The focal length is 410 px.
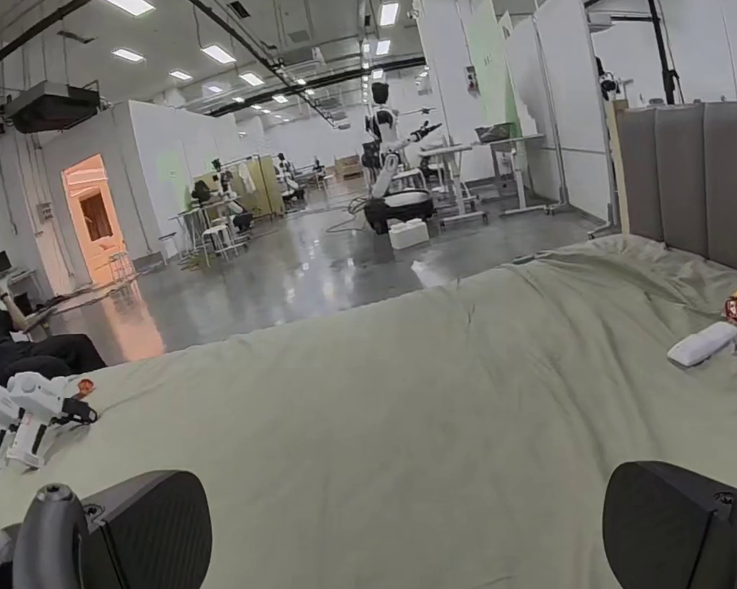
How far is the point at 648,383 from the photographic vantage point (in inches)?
17.91

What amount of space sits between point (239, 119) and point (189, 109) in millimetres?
1122

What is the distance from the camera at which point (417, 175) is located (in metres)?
4.45

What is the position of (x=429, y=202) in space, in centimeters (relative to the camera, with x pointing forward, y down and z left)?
(394.8, -91.7, -60.6)

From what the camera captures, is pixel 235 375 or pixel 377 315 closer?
pixel 235 375

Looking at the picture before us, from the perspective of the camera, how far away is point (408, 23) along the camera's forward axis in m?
6.23

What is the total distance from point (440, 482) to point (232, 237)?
5.61m

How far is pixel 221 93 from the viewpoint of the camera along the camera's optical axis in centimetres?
689.9

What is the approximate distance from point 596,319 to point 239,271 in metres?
4.31

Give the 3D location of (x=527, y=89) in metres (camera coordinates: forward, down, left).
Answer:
(3.332, -1.953, -1.481)

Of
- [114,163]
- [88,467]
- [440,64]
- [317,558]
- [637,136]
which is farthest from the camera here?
[114,163]

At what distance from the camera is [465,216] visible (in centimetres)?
373.6

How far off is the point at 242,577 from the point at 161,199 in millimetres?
7177

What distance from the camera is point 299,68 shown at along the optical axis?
271.89 inches

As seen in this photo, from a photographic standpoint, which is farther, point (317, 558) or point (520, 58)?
point (520, 58)

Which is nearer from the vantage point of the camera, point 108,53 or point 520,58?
point 520,58

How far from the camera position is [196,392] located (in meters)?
0.80

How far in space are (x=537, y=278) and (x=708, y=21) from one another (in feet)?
27.10

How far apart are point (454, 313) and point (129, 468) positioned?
703 mm

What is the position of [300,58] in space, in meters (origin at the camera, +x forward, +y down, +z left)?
(6.894, -4.467, 1.402)

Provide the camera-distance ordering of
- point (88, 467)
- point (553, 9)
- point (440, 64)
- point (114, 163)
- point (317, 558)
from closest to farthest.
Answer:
point (317, 558) → point (88, 467) → point (553, 9) → point (440, 64) → point (114, 163)

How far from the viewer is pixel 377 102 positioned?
3829mm

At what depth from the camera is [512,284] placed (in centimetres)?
89.8
